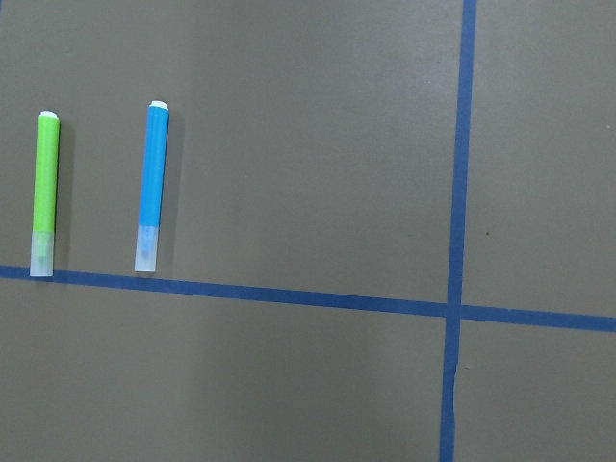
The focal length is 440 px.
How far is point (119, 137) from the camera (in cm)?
36.1
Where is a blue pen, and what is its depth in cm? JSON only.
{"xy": [157, 111], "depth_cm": 34.5}
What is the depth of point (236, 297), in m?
0.337
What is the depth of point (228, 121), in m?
0.352
